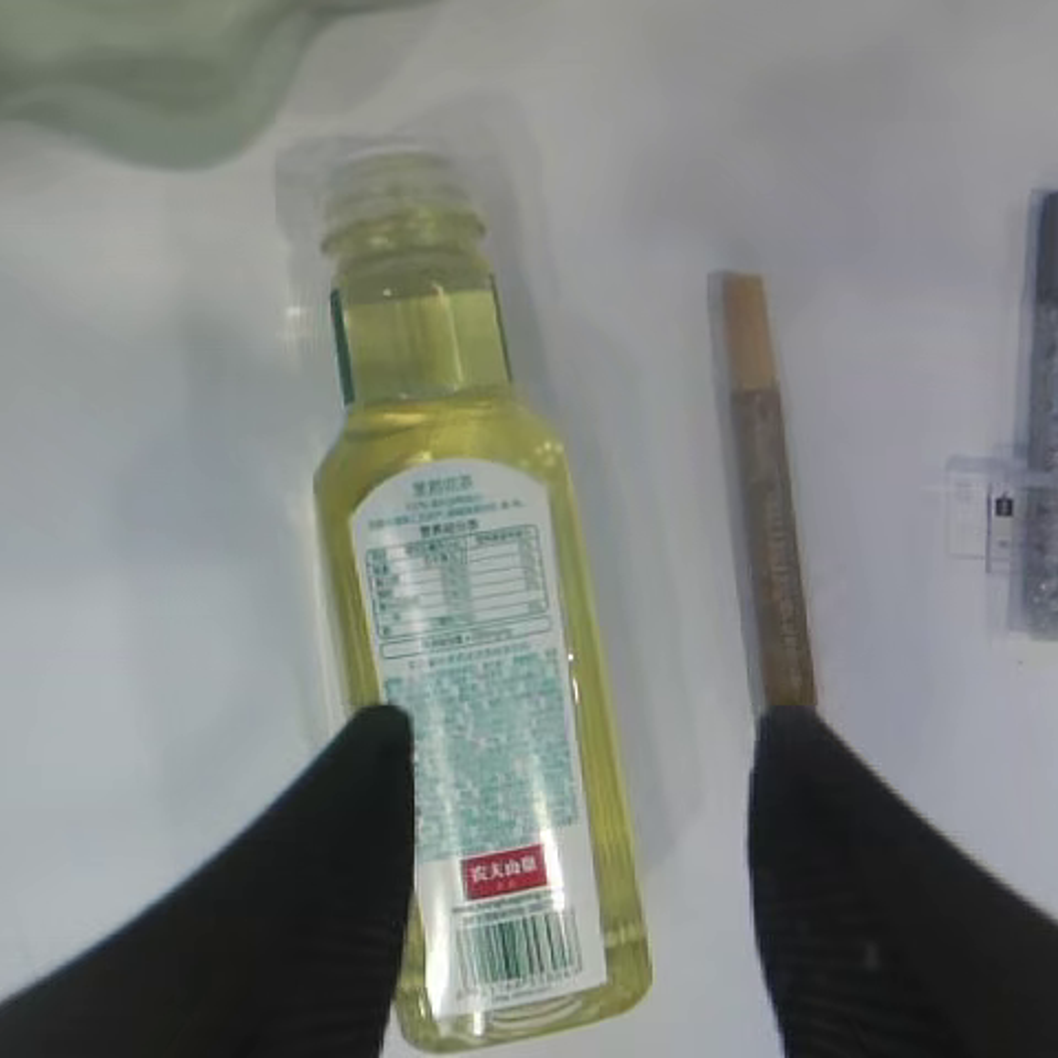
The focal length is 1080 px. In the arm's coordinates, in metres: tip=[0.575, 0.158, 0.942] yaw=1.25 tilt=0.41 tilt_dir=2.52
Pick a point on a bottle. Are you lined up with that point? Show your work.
Bottle: pixel (461, 640)
Where the gripper would land: (510, 654)
Error right in the picture ≈ -0.010 m
Error up in the picture ≈ 0.003 m
Picture right, in the arm's axes = (cos(yaw), sin(yaw)) = (cos(1.25), sin(1.25)) = (0.315, 0.949)
Picture up, in the arm's axes = (-sin(yaw), cos(yaw)) = (-0.949, 0.315)
Move = error right · picture right + error up · picture up = -0.010 · (0.315, 0.949) + 0.003 · (-0.949, 0.315) = (-0.006, -0.009) m
New position = tip + move = (0.575, 0.158) + (-0.006, -0.009) = (0.569, 0.149) m
Length of the move = √((-0.006)² + (-0.009)²) = 0.011 m
Lined up (within 0.02 m)? 0.011 < 0.02, so yes
